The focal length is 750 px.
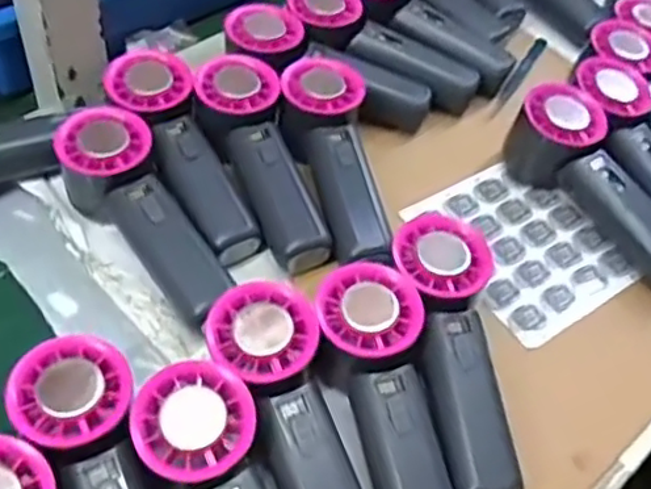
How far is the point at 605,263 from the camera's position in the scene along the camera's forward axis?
1.652ft

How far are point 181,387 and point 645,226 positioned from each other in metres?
0.32

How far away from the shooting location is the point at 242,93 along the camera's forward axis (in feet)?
1.62

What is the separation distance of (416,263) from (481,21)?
0.29 metres

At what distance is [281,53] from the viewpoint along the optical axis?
0.54m

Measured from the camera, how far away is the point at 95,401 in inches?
13.87

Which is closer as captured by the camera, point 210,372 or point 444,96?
point 210,372

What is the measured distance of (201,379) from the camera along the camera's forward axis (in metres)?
0.36

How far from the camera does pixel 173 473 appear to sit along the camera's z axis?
33.9 centimetres

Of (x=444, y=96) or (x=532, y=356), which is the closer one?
(x=532, y=356)

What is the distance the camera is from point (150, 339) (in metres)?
0.43

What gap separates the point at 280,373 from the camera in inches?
14.66

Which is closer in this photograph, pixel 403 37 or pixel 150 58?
pixel 150 58

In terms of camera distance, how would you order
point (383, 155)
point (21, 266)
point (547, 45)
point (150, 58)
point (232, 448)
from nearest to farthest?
point (232, 448) < point (21, 266) < point (150, 58) < point (383, 155) < point (547, 45)

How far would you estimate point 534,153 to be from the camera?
54.1 centimetres

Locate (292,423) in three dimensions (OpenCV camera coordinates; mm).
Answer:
(-16, 87, 365)

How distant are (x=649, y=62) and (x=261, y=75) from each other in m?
0.30

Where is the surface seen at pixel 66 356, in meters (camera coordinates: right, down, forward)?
(-0.128, 0.055, 0.364)

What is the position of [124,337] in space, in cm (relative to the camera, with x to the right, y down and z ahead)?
(-11.7, 5.4, 43.2)

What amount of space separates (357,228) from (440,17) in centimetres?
24.0

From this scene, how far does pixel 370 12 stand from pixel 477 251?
247 mm

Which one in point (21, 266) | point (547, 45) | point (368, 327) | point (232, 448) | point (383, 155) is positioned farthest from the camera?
point (547, 45)

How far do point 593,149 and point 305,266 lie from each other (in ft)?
0.72
